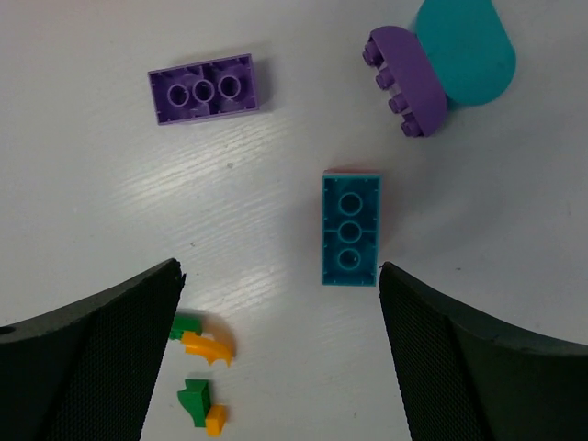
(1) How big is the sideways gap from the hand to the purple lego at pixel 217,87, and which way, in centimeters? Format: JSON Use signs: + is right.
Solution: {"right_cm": -4.1}
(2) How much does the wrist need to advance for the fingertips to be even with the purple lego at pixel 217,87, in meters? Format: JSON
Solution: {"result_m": 0.118}
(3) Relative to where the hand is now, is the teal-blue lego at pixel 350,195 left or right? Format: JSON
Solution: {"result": "right"}
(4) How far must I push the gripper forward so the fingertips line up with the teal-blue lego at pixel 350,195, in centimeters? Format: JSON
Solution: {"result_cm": 5.7}
